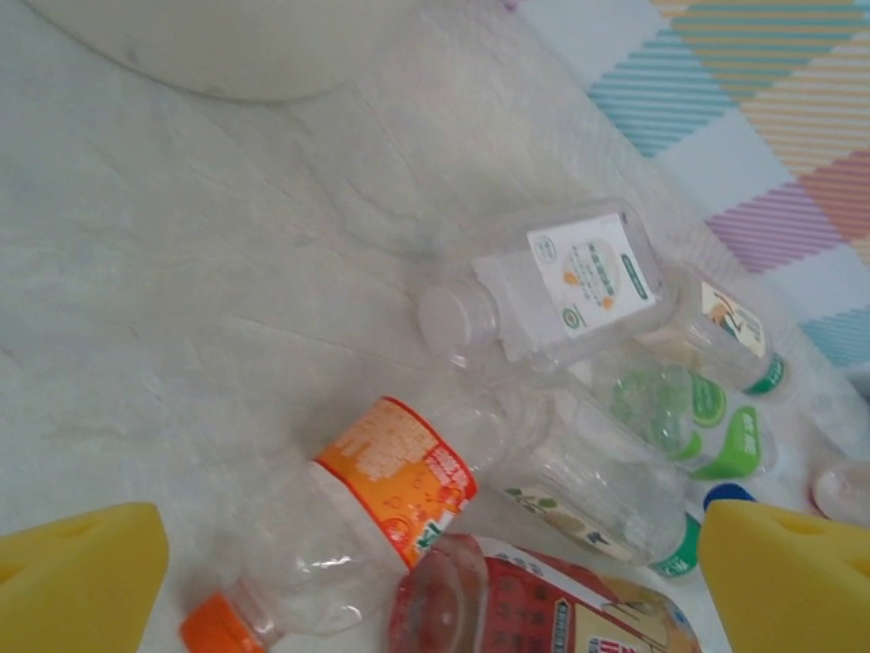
1. If the photo were flipped upside down, which of the red-labelled bottle at x=530, y=612 or the orange-labelled bottle at x=394, y=483 would end up nearer the top edge?
the red-labelled bottle
2. Suppose the orange-labelled bottle at x=394, y=483 and the red-labelled bottle at x=530, y=612 swapped positions. From the camera's view, which side of the red-labelled bottle at x=530, y=612 would the orange-labelled bottle at x=394, y=483 sit on, right or left?
right
3. After rotating the image 180 degrees, is the red-labelled bottle at x=530, y=612 on the left or right of the orange-labelled bottle at x=394, y=483?
left
